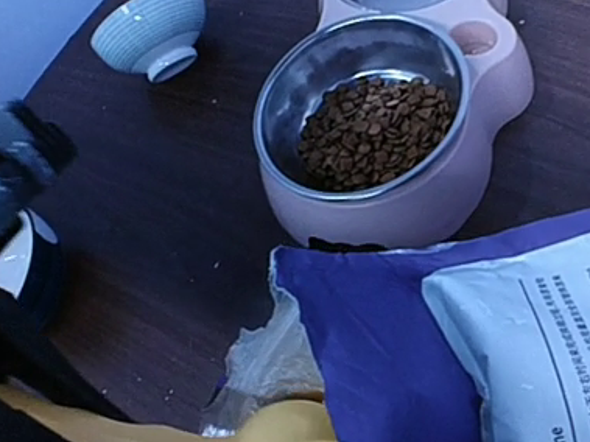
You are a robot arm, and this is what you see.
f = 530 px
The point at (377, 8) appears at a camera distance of 41.8 centimetres.
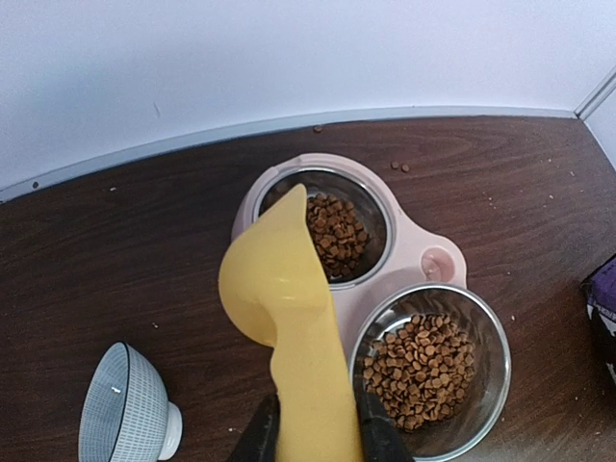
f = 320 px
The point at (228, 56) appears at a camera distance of 28.0 centimetres.
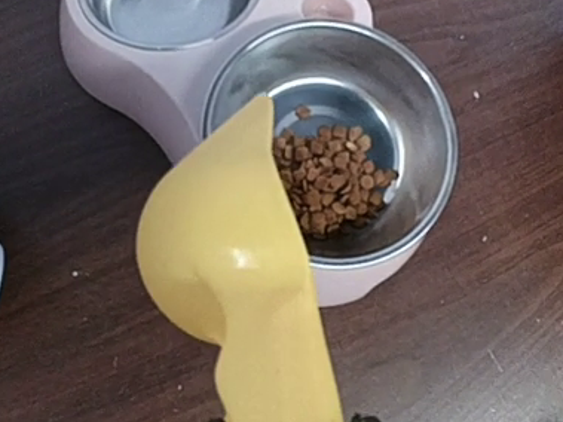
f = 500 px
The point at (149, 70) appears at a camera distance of 26.7 centimetres.
